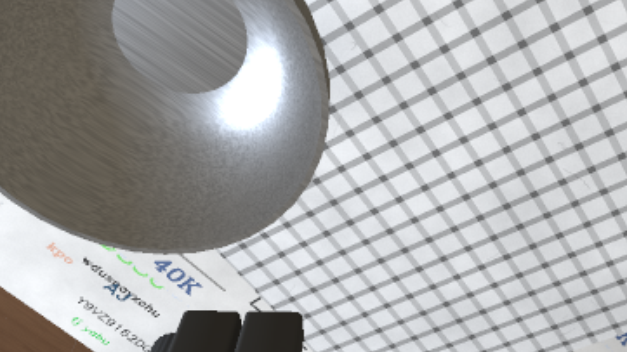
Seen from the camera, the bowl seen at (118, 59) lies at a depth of 13 in.
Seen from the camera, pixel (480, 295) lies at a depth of 15 in.
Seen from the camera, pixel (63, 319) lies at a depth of 18 in.
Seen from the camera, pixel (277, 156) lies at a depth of 12 in.
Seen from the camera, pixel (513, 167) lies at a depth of 13 in.
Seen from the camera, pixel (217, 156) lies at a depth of 13 in.
